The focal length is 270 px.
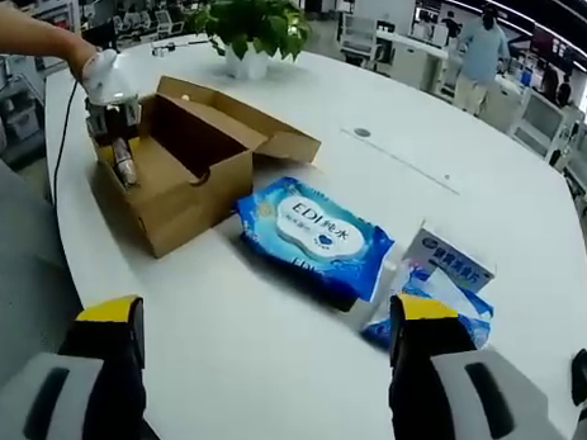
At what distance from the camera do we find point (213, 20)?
0.585 m

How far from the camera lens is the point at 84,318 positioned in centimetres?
7.6

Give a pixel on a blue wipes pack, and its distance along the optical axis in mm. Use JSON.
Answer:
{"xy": [316, 231], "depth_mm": 299}

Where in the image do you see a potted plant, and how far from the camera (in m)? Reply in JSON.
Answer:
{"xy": [252, 28], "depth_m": 0.603}

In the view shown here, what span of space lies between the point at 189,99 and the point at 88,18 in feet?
21.145

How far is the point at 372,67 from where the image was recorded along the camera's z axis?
9.793ft

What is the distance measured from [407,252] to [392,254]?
2.5 cm

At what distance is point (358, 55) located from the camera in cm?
277.2

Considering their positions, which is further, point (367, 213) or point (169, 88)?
point (169, 88)

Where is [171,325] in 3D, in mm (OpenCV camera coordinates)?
(-122, 113, 242)

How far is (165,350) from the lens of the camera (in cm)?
22.2

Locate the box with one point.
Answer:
[178,181]

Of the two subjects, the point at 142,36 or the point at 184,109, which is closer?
the point at 184,109

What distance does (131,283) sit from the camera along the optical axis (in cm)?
26.4

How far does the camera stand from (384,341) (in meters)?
0.247

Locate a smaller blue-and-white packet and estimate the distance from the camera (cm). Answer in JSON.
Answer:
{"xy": [436, 277], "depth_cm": 24.1}

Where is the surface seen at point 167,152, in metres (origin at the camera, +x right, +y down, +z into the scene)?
(-0.228, -0.119, 0.437)

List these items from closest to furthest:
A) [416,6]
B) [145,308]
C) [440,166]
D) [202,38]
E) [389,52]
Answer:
[145,308], [440,166], [202,38], [389,52], [416,6]

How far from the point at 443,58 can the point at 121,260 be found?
10.999 ft

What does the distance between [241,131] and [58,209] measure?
13.89 inches

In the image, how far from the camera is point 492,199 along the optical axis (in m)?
0.449
